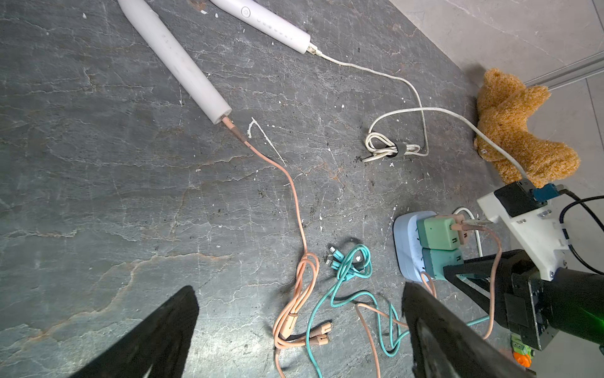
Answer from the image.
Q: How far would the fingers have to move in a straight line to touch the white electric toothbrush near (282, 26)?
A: Around 297 mm, I'd say.
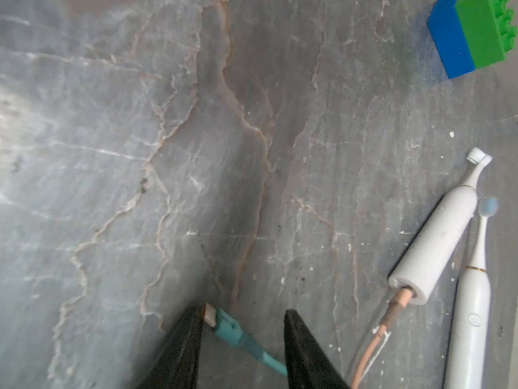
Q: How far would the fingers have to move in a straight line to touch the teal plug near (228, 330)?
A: Around 10 mm, I'd say.
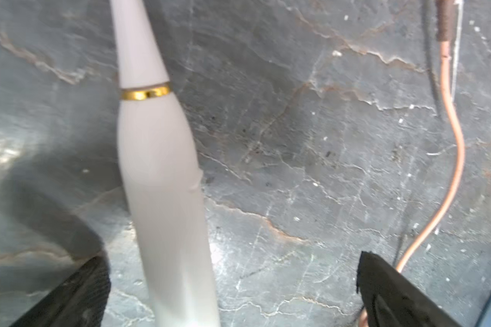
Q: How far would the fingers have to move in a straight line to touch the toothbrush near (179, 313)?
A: Around 26 mm, I'd say.
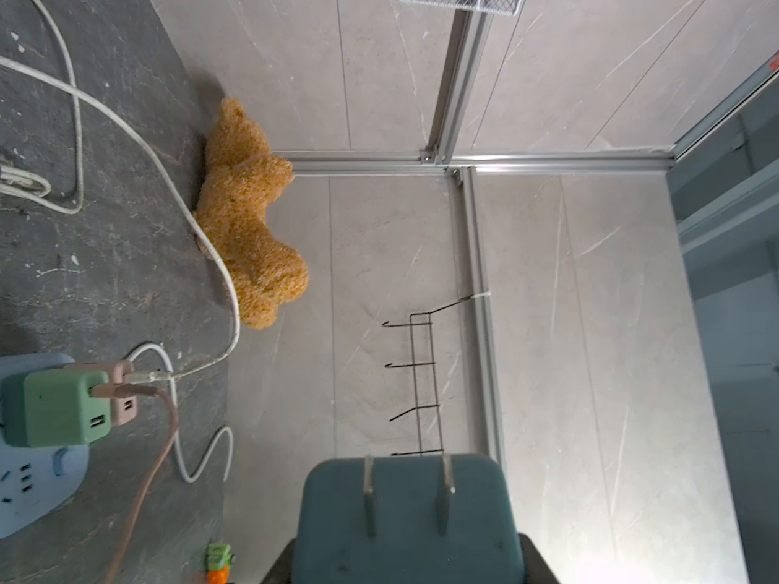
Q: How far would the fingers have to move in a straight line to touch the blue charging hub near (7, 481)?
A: Around 278 mm, I'd say.
